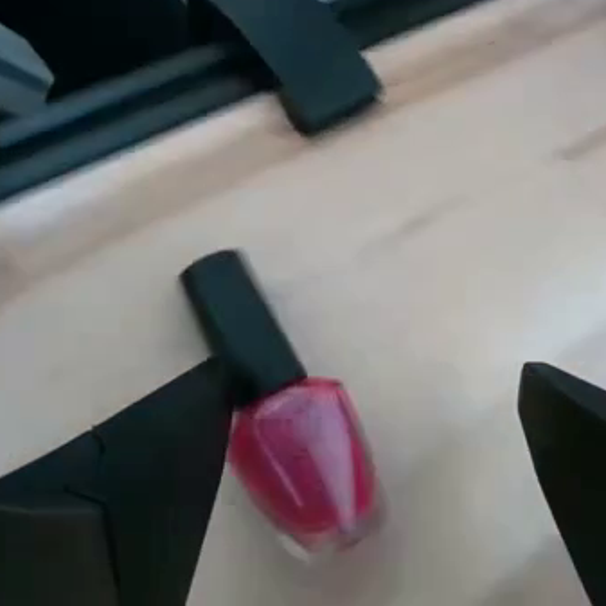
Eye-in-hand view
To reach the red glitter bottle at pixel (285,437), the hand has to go left.
